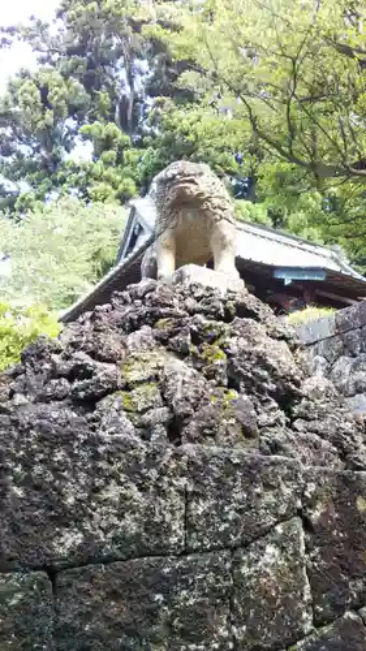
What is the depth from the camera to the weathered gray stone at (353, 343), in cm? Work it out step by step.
Edges: (354, 329), (354, 356)
Physical span parallel to the image plane ≈ 29.1 cm
Span in the image = 356 - 329 = 27 px
Focal length ≈ 630 px
Distance = focal length · physical span / span in the image = 630 · 29.1 / 27 = 679.0 cm
